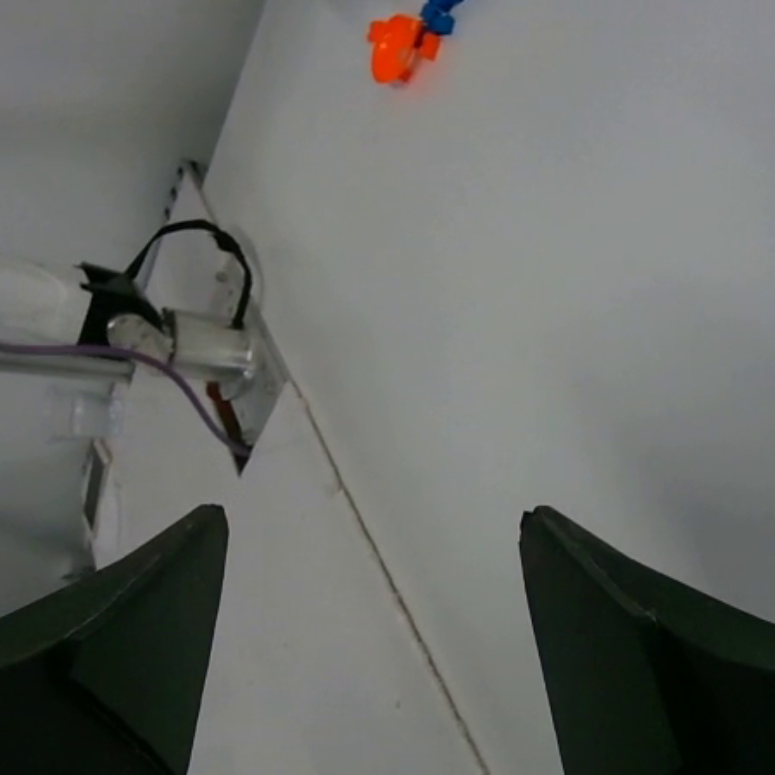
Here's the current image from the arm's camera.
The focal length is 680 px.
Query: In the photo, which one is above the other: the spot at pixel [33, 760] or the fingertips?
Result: The fingertips.
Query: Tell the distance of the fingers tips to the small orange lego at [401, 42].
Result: 436 mm.
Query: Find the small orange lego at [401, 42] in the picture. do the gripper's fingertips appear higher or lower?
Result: Lower.
